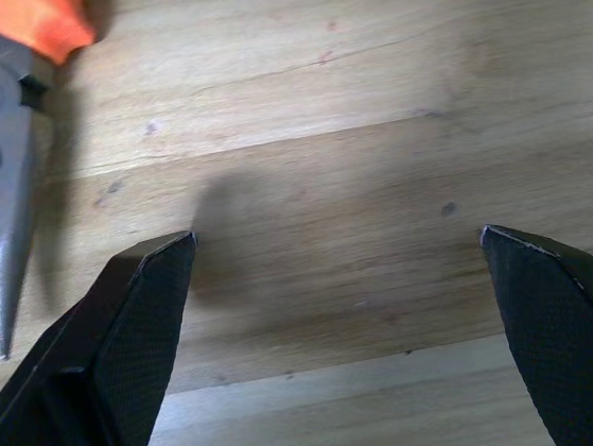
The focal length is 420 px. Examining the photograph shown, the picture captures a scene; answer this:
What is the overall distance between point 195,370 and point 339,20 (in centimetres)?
9.7

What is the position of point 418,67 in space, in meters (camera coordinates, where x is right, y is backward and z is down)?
(0.031, -0.106, -0.040)

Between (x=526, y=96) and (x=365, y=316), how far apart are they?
0.07 metres

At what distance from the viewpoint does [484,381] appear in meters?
0.10

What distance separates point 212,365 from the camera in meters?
0.11

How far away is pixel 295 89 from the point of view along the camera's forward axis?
107 millimetres

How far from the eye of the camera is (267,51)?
107 mm

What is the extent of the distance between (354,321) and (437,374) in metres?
0.02

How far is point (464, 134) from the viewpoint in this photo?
10.5 centimetres

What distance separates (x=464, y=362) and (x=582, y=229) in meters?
0.04

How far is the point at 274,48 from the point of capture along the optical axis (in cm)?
10.7

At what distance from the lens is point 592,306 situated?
6.5cm

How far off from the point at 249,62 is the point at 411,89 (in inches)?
1.66

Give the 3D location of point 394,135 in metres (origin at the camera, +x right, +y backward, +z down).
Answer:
(0.025, -0.106, -0.022)

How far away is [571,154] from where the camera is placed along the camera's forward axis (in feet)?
0.34

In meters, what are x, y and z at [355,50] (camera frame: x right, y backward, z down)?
(0.015, -0.107, -0.045)

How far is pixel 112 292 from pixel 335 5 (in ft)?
0.29

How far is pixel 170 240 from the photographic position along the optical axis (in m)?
0.09
